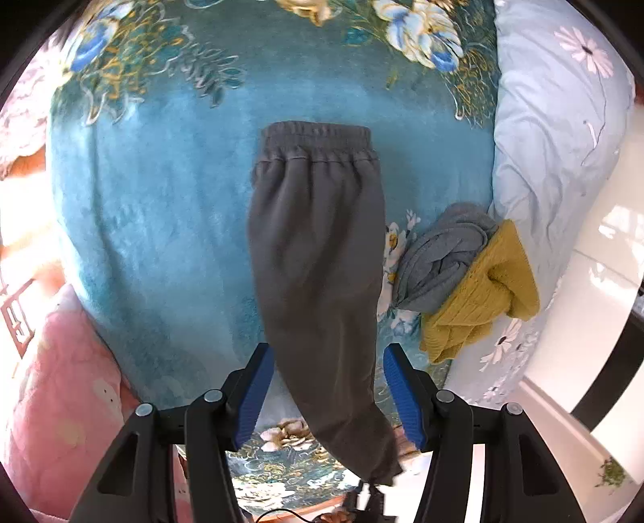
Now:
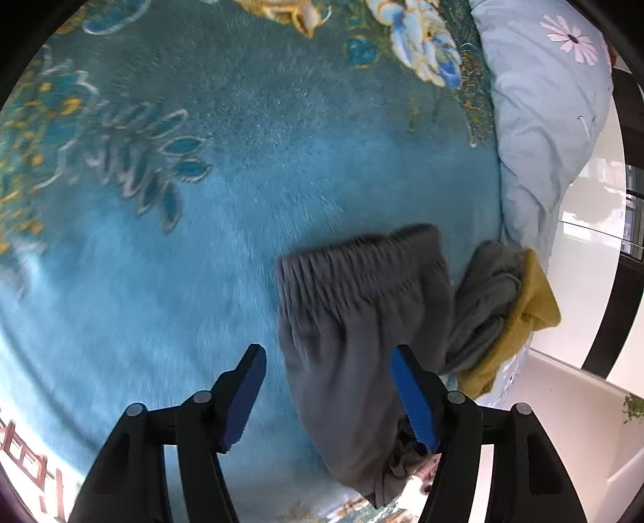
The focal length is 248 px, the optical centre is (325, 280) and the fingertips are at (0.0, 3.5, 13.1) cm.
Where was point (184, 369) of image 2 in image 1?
[189, 184]
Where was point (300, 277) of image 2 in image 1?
[269, 133]
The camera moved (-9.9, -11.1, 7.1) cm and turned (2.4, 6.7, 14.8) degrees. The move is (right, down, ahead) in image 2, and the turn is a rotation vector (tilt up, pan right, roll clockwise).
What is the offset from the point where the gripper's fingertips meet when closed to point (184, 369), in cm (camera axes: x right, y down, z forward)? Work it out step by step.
Same point in image 1: (189, 184)
Lens distortion: too large to triangulate
Estimated depth ≈ 14.1 cm
Right of the camera ≈ -9.5 cm
Down from the camera ≈ 6.1 cm
Offset = (right, down, depth) - fingertips = (-9.5, 6.1, 14.1) - (0.0, 3.5, 13.1) = (-9.5, 2.6, 1.0) cm
Would closing now pinch that exact spot? no
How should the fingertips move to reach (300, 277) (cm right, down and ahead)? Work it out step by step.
Same point in image 1: (269, 133)
Lens distortion: too large to triangulate
Estimated depth ≈ 15.6 cm
Right of the camera = (x - centre x) * depth / focal length = (300 - 325) * 15.6 / 248 = -1.6 cm
Down from the camera = (y - centre y) * depth / focal length = (277 - 280) * 15.6 / 248 = -0.2 cm
Offset = (right, down, depth) - fingertips = (-1.6, -0.2, 15.6) - (0.0, 3.5, 13.1) = (-1.6, -3.7, 2.5) cm
Would closing now pinch that exact spot? no
